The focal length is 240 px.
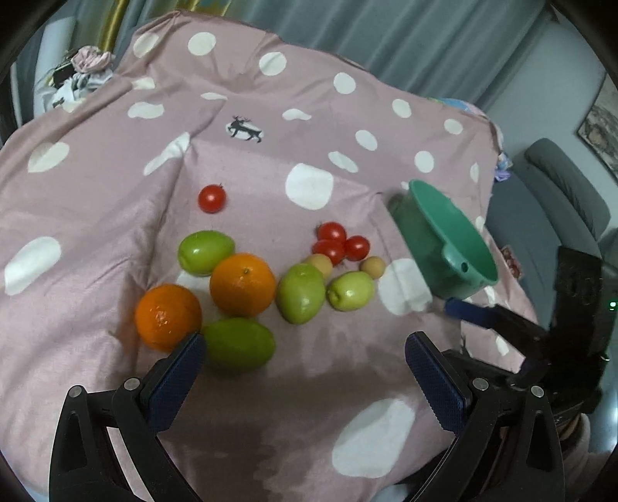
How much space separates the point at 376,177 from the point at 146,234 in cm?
44.4

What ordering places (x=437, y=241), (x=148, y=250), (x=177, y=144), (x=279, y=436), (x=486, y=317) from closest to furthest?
(x=279, y=436) < (x=148, y=250) < (x=486, y=317) < (x=177, y=144) < (x=437, y=241)

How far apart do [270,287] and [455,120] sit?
0.83m

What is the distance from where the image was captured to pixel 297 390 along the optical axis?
0.15 metres

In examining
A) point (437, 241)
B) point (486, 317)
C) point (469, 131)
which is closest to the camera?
point (486, 317)

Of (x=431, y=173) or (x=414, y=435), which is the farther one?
(x=431, y=173)

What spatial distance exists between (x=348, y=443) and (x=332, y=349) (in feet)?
0.26

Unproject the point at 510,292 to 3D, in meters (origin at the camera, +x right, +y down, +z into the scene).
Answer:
(0.649, 0.090, 0.551)

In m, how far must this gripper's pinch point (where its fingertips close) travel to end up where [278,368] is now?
0.05

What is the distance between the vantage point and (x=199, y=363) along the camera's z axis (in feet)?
0.32

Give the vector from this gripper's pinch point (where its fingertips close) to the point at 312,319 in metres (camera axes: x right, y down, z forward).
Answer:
(0.004, 0.012, 0.067)

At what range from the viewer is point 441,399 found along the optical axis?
2.66 inches

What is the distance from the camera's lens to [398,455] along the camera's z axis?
0.13 m

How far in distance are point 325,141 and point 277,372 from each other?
0.46 metres

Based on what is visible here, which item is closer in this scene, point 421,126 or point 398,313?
point 398,313

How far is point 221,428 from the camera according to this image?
111 mm

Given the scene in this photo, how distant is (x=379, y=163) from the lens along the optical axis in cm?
52.8

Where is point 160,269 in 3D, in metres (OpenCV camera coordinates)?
(-0.110, 0.004, 0.154)

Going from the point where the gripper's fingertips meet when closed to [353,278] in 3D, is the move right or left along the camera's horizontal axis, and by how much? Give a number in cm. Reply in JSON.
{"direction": "right", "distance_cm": 4.1}

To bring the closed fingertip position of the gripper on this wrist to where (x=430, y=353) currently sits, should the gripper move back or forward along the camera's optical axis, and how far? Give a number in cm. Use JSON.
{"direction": "back", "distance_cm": 4.5}

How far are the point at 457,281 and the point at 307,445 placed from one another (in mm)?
242

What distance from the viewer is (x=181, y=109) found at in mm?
312

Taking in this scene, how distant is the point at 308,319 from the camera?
0.579 ft

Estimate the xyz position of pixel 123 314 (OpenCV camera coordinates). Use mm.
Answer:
(-105, 29, 104)

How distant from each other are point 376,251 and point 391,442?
210 mm

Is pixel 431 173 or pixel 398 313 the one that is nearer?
pixel 398 313

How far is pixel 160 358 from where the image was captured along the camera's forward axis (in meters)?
0.12
